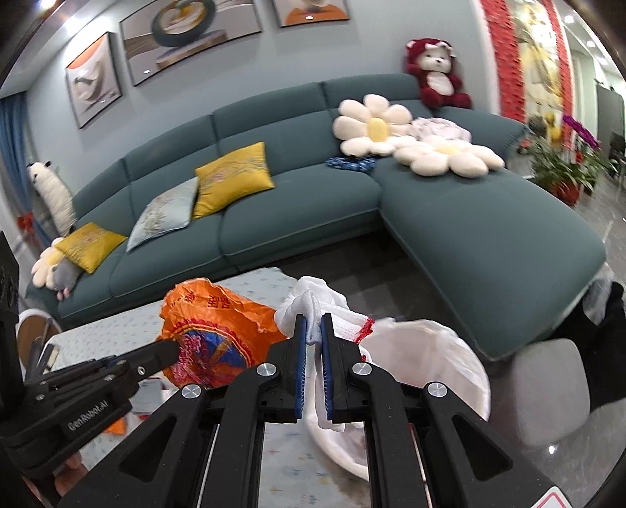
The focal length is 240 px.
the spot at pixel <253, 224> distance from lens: 93.6 cm
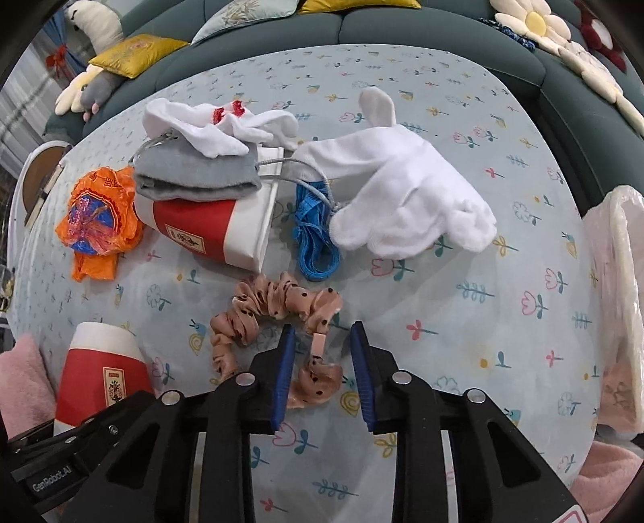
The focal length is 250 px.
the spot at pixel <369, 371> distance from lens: 8.2 cm
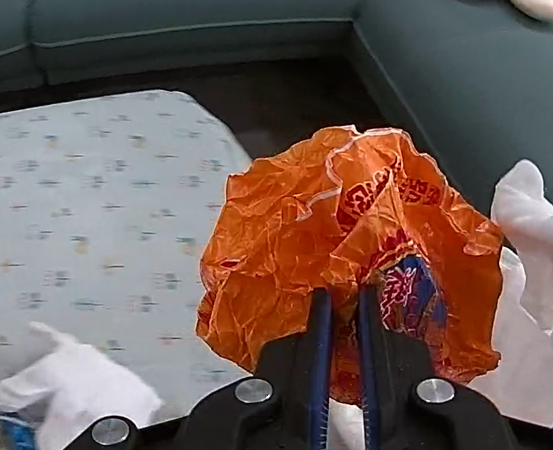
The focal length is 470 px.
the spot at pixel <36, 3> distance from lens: 71.9 cm
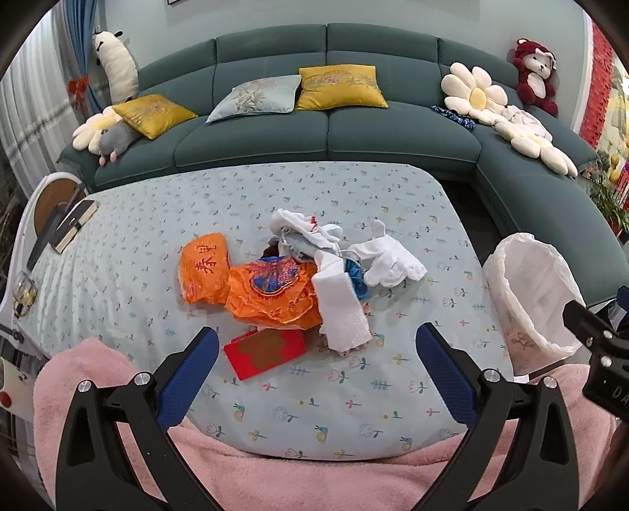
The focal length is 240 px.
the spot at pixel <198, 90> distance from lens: 115.0 cm
